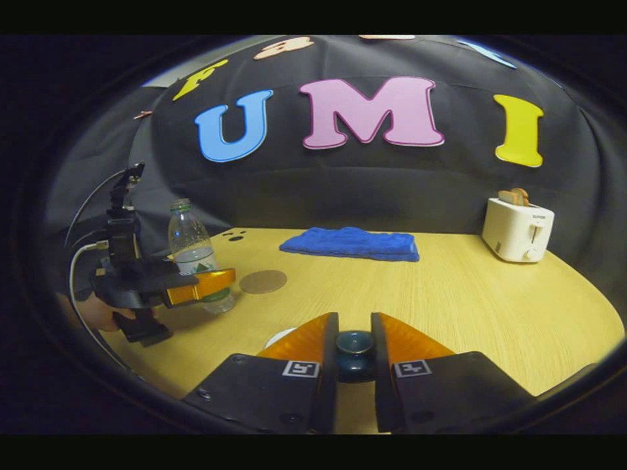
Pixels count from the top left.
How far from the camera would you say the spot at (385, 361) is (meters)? 0.072 m
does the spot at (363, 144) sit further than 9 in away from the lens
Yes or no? yes
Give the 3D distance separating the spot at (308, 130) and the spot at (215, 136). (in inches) 15.8 in
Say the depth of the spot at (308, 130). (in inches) 22.5 in
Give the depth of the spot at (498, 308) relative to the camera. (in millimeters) 211 mm
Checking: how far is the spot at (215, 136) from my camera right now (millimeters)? 683 mm
